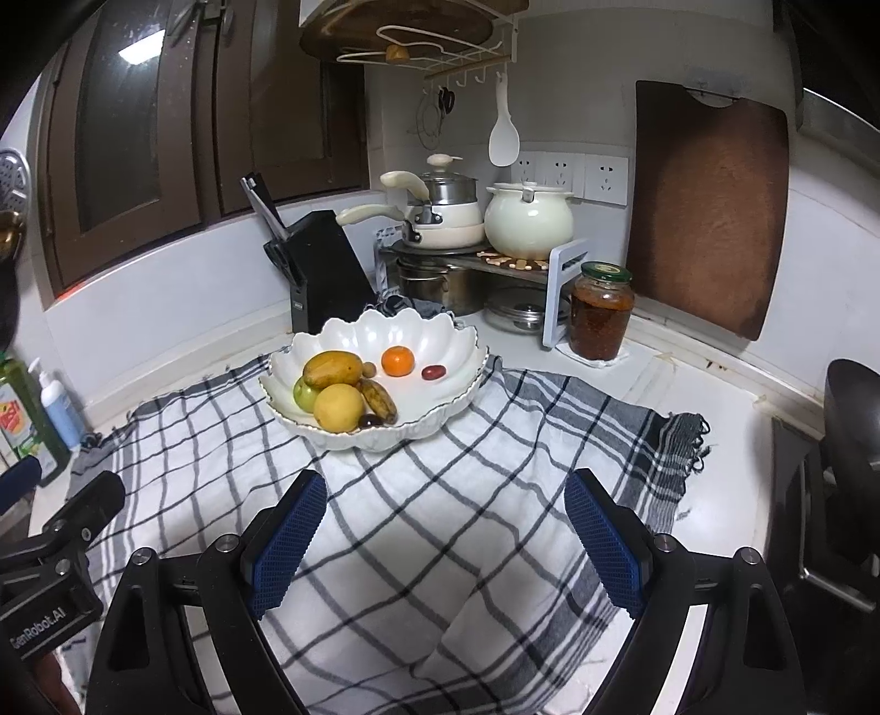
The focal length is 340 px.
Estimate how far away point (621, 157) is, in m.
0.44
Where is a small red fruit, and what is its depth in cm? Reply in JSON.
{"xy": [433, 373], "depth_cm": 46.1}
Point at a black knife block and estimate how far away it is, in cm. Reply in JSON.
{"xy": [330, 269], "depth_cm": 55.5}
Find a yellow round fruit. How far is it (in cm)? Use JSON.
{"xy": [339, 407], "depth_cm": 35.0}
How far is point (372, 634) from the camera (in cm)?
19.7
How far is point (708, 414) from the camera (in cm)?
38.3
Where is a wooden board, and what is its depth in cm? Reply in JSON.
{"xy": [710, 203], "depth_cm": 34.5}
